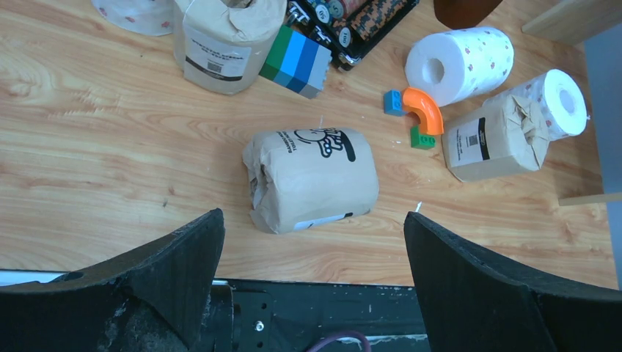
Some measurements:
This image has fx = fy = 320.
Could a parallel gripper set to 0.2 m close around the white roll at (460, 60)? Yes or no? yes
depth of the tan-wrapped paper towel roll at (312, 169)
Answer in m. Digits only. 0.305
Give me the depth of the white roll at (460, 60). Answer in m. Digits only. 0.427
